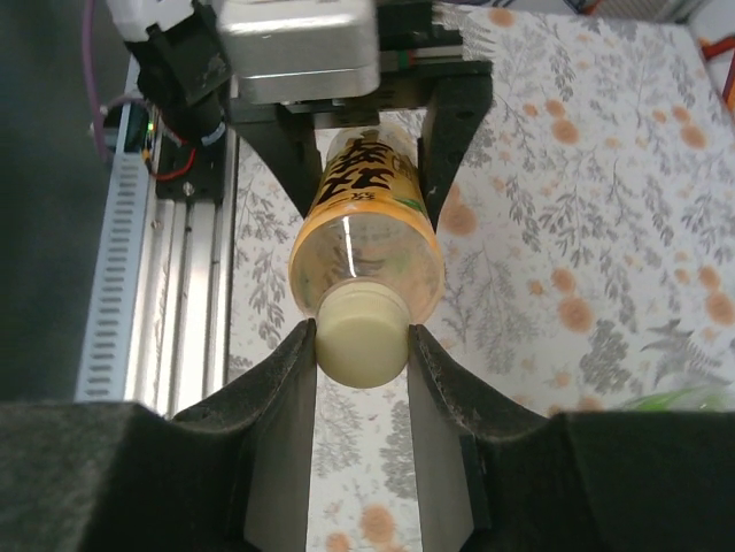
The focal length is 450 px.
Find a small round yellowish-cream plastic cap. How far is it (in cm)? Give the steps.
Position in the image: (362, 332)
Edge pixels: (357, 388), (366, 281)
Apparent size = sqrt((366 - 357)^2 + (388 - 281)^2) = 107 px
Real size ≈ 3.4 cm
Distance = focal length * real size / apparent size = 450 * 3.4 / 107 = 14.3 cm
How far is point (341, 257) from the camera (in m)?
0.16
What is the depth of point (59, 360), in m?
0.41
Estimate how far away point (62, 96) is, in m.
0.52
